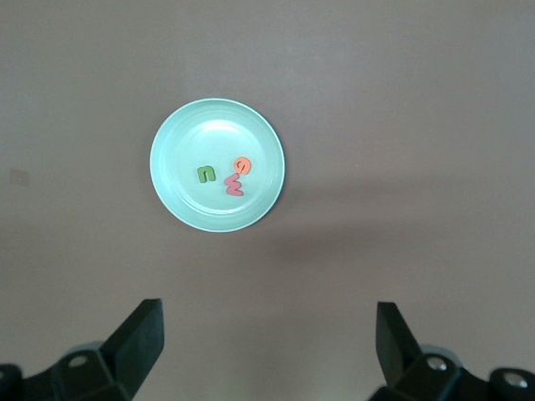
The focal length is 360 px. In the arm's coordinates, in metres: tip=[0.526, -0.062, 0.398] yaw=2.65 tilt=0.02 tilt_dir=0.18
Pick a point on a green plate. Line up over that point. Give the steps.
Green plate: pixel (183, 151)
Spot straight below the gripper: (292, 181)
Gap right in the picture ≈ -0.164 m
Gap up in the picture ≈ 0.048 m
Picture right, in the arm's axes = (cos(yaw), sin(yaw)) = (cos(2.65), sin(2.65)) = (-0.882, 0.472)
Picture up, in the arm's axes = (-sin(yaw), cos(yaw)) = (-0.472, -0.882)
Move = gap right * picture right + gap up * picture up = -0.164 * (-0.882, 0.472) + 0.048 * (-0.472, -0.882) = (0.122, -0.120) m
New position = tip + move = (0.526, -0.062) + (0.122, -0.120) = (0.648, -0.182) m
Length of the move = sqrt(0.122^2 + (-0.120)^2) = 0.171 m
Already lined up (within 0.02 m)? 0.171 >= 0.02, so no
